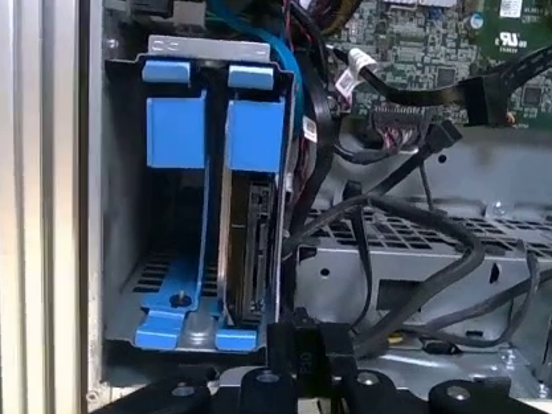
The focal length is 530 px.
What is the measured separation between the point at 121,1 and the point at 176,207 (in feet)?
0.564

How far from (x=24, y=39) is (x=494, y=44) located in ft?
0.978

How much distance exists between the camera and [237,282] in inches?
8.35

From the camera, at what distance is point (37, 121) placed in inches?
13.33

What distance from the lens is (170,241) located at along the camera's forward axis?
0.330 meters

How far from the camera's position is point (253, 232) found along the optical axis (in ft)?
0.682

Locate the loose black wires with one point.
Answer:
(448,274)

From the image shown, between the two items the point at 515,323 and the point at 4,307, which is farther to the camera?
the point at 4,307

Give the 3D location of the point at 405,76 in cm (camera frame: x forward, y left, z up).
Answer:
(32.4, -8.1, 8.2)

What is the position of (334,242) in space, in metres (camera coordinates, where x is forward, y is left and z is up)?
(0.275, -0.030, -0.018)

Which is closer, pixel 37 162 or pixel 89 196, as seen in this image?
pixel 89 196

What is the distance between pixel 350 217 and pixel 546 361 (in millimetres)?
110

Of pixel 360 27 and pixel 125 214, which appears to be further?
pixel 360 27

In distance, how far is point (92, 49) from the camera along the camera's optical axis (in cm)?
17.1

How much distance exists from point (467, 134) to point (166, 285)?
0.724ft

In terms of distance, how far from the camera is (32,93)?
1.097ft

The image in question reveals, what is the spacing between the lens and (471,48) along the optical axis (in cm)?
32.2

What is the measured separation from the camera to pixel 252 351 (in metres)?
0.212
